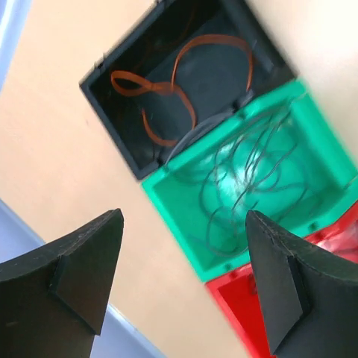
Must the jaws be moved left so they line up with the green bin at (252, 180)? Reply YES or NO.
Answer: NO
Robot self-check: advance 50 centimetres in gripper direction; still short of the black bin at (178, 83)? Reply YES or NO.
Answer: NO
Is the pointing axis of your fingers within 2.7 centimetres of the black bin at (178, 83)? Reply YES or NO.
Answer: NO
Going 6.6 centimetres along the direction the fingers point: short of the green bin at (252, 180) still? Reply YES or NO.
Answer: YES
